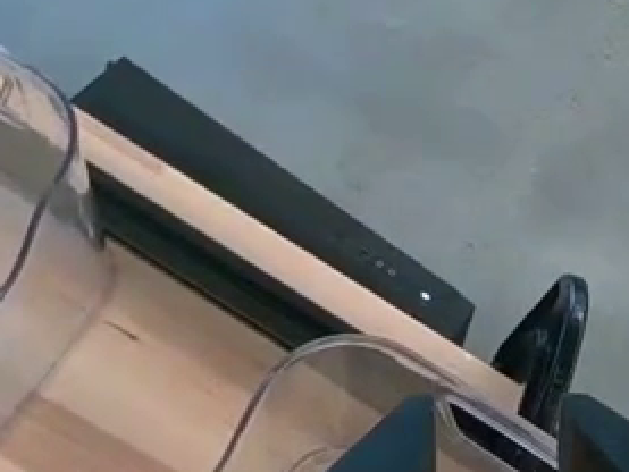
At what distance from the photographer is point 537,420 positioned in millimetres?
298

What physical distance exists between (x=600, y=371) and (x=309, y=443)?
3.452ft

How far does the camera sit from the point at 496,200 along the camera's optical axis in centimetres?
138.1

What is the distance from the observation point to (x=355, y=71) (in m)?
1.50

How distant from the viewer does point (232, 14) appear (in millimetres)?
1551

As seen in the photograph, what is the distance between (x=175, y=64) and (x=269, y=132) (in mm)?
227

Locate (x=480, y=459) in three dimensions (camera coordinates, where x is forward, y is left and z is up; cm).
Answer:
(31.2, -7.3, -9.9)

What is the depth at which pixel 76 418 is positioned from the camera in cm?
31.9

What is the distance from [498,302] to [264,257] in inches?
39.72

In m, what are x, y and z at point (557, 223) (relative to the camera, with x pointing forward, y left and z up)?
(1.363, -0.464, 0.025)

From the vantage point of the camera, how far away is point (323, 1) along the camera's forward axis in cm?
158.0

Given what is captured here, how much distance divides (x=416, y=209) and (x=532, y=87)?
0.40 m

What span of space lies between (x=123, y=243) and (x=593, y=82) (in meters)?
1.39

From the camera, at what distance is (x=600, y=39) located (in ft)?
5.18

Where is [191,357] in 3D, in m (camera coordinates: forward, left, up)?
(0.331, 0.052, -0.054)

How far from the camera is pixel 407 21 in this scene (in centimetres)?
156.9

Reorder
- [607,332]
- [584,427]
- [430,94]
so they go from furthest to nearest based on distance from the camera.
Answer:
[430,94] > [607,332] > [584,427]

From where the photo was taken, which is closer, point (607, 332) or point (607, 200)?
point (607, 332)

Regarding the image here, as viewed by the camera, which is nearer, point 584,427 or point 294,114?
point 584,427

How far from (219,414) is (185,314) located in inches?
1.90

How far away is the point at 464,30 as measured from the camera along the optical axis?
5.140ft

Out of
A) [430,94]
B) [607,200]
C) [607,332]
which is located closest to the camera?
[607,332]

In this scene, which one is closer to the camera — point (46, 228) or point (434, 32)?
point (46, 228)
